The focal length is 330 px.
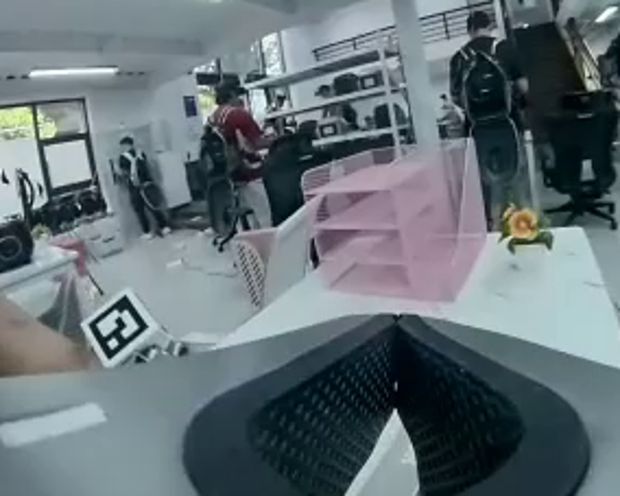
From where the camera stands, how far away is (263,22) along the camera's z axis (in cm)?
402.2

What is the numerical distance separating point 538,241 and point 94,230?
600.3 centimetres

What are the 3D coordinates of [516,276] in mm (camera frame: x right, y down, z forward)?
(423, 80, 621)

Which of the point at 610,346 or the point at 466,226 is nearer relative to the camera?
the point at 610,346

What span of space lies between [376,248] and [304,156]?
55.33 inches

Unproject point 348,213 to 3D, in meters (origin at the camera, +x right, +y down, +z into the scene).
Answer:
(0.083, -0.076, 0.744)

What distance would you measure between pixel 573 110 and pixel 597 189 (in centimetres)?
62.4

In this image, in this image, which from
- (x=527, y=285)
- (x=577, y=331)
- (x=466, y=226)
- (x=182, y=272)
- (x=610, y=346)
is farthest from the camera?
(x=182, y=272)

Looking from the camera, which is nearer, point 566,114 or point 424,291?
point 424,291

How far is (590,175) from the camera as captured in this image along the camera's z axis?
1783 mm

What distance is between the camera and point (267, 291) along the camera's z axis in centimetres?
103.1

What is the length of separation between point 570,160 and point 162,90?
6.96m

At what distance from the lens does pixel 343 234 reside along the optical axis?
750 mm

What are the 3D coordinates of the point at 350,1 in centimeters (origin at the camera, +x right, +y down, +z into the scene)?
(34.0, -285.7, 318.7)

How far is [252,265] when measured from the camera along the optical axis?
4.638ft

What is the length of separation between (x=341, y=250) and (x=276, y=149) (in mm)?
1380

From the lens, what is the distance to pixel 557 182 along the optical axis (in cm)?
198.2

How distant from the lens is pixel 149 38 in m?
4.23

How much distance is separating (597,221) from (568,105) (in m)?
1.08

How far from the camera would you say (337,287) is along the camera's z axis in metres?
0.82

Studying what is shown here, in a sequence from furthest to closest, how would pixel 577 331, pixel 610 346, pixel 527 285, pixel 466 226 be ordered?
1. pixel 466 226
2. pixel 527 285
3. pixel 577 331
4. pixel 610 346

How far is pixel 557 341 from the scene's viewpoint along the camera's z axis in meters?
0.42

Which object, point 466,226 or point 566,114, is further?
point 566,114
